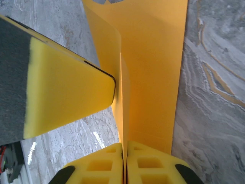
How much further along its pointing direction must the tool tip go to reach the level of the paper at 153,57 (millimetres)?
approx. 29 mm
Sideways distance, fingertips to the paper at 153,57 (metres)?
right 0.019 m
